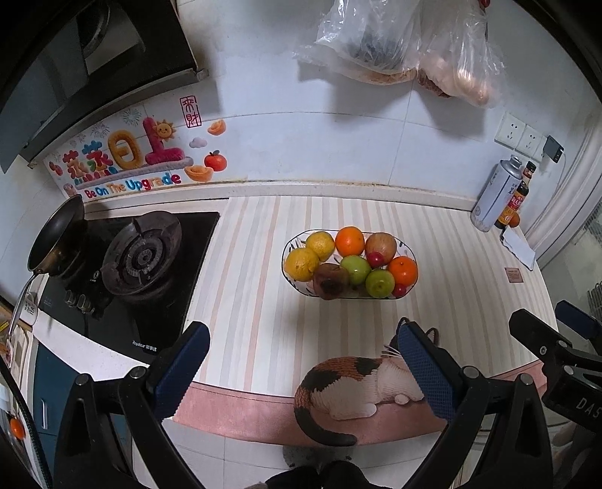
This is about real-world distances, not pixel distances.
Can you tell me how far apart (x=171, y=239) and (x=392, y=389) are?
54.9 centimetres

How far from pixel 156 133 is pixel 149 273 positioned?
346 mm

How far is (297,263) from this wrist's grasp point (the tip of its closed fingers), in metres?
0.276

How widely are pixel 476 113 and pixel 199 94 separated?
2.025ft

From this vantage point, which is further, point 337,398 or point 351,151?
point 351,151

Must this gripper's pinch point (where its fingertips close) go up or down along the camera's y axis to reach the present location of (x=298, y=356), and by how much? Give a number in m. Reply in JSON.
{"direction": "down", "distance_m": 0.138}

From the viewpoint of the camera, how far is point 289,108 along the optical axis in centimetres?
40.8

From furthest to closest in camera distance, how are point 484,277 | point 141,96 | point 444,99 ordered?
point 484,277
point 444,99
point 141,96

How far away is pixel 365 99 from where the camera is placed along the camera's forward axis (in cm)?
37.8

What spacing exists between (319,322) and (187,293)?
0.911 ft

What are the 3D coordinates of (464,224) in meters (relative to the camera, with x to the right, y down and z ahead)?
(0.464, -0.091, 0.545)

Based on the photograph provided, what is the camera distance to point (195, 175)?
554 millimetres

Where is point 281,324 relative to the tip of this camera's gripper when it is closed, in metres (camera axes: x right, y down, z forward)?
(-0.040, 0.090, 0.275)

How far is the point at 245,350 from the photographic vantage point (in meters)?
0.377

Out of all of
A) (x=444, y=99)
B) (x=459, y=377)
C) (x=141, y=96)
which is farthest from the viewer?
(x=444, y=99)

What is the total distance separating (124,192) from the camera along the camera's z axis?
58.4 cm

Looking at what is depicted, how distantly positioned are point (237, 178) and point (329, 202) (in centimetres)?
25.0

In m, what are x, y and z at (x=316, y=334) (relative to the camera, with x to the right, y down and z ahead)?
(0.023, 0.140, 0.394)

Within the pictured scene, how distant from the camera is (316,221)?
1.795 feet

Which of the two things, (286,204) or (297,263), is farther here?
(286,204)

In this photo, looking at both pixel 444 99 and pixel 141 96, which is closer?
pixel 141 96

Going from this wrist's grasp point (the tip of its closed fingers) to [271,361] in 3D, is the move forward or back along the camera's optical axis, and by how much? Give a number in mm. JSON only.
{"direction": "forward", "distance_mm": 236}

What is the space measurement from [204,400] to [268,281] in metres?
0.267

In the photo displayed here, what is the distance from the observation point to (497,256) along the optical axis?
48.0cm

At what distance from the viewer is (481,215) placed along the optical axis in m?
0.510

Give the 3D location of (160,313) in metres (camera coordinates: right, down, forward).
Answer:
(-0.300, 0.121, 0.407)

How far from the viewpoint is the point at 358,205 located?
1.898ft
